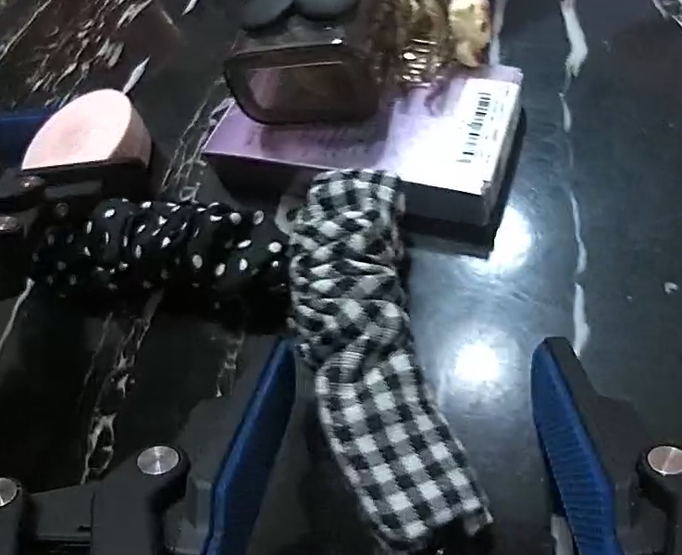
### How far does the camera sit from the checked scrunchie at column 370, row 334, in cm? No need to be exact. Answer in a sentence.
From the viewpoint of this photo, the checked scrunchie at column 370, row 334 is 11 centimetres away.

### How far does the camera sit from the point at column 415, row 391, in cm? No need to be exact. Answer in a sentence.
From the viewpoint of this photo, the point at column 415, row 391 is 11 centimetres away.

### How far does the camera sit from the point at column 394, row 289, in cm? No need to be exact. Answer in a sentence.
From the viewpoint of this photo, the point at column 394, row 289 is 12 centimetres away.

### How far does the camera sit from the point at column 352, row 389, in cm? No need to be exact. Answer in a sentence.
From the viewpoint of this photo, the point at column 352, row 389 is 11 centimetres away.

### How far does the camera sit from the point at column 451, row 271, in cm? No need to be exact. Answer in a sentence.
From the viewpoint of this photo, the point at column 451, row 271 is 15 centimetres away.

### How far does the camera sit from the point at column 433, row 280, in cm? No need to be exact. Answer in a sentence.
From the viewpoint of this photo, the point at column 433, row 280 is 15 centimetres away.

